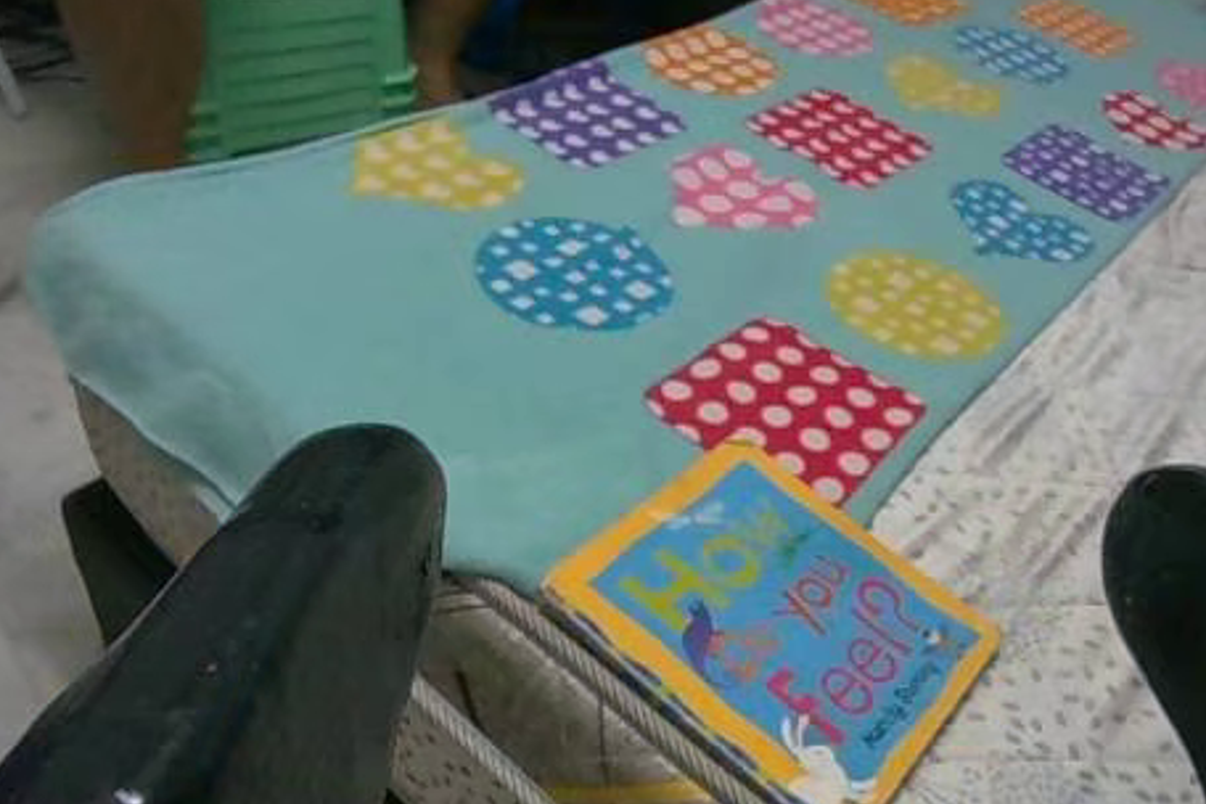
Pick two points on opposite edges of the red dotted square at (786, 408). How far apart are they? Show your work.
True size: about 13.2 cm
Opposite edges: (696, 358), (878, 460)
Apparent size = sqrt((878 - 696)^2 + (460 - 358)^2) = 209 px
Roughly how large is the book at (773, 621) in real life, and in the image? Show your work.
True size: about 18.7 cm
Opposite edges: (637, 507), (925, 748)
Apparent size = sqrt((925 - 637)^2 + (748 - 507)^2) = 376 px
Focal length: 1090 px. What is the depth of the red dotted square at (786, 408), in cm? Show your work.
Distance from the camera = focal length * true size / apparent size = 1090 * 13.2 / 209 = 68.8 cm
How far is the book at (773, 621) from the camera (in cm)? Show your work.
Distance from the camera = focal length * true size / apparent size = 1090 * 18.7 / 376 = 54.2 cm
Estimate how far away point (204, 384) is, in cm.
59.2
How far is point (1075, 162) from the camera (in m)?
1.022
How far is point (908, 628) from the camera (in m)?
0.562
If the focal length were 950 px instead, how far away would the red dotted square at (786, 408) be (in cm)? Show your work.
Distance from the camera = focal length * true size / apparent size = 950 * 13.2 / 209 = 60.0 cm
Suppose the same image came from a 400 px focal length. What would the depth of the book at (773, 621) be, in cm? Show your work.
Distance from the camera = focal length * true size / apparent size = 400 * 18.7 / 376 = 19.9 cm
